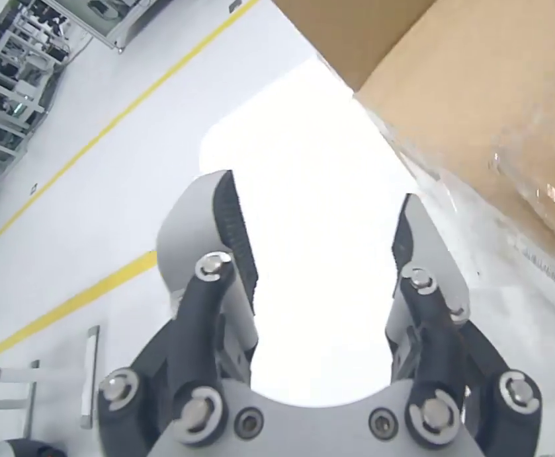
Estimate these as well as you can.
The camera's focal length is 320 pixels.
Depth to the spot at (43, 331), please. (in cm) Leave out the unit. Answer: 211.4
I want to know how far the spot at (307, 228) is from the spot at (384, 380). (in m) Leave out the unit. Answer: 0.196
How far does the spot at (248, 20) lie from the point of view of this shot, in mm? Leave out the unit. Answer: 1847
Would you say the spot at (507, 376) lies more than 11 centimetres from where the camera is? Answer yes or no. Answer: No
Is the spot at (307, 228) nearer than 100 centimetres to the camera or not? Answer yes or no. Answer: Yes
